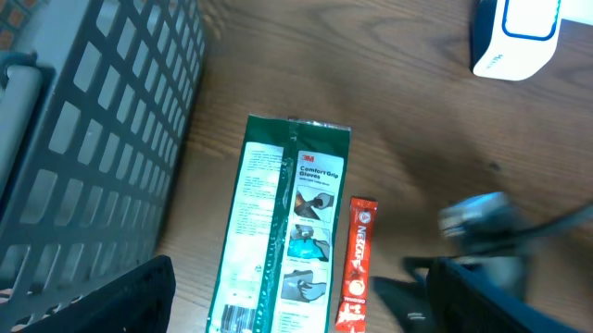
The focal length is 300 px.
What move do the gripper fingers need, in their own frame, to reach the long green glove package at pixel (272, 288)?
Left: 2.9 centimetres, down: 20.3 centimetres and forward: 17.5 centimetres.
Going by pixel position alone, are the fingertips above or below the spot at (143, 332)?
Above.
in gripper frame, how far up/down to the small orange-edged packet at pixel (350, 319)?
Down: 23.7 centimetres.
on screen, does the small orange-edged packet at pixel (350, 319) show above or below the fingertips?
Below.
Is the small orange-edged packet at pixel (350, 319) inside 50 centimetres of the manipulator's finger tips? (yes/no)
Yes.
